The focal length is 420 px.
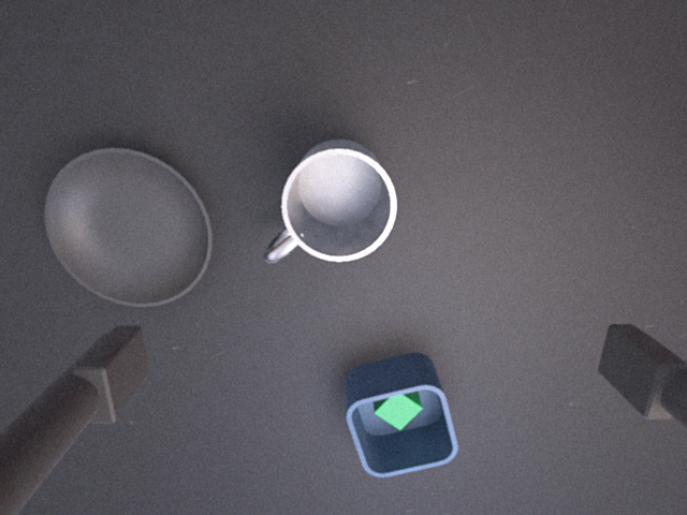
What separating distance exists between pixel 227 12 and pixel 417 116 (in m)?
0.160

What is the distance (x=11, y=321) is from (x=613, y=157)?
551mm

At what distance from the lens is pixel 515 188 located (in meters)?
0.352

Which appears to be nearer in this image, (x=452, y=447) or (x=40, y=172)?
(x=40, y=172)

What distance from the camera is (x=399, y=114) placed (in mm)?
331

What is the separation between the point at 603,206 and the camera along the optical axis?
357 millimetres

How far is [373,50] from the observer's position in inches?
12.44

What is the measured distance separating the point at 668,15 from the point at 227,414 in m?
0.506

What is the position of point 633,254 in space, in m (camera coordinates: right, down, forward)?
(0.257, -0.002, 0.372)

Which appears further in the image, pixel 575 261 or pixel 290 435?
pixel 290 435

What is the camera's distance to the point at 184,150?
1.117 feet

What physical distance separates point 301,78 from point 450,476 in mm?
427

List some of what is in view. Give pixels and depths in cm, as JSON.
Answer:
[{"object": "bin", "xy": [418, 436], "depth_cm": 42.1}, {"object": "cube", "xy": [398, 408], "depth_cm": 38.5}, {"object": "mug", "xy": [335, 204], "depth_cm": 35.2}, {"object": "bowl", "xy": [128, 227], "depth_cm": 35.8}]

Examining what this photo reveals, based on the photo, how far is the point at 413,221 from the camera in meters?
0.361

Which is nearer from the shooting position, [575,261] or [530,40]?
[530,40]

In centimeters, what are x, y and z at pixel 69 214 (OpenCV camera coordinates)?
(-22.4, -3.6, 34.4)

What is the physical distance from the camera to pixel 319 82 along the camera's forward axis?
1.061 ft

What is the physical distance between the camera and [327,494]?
467 millimetres
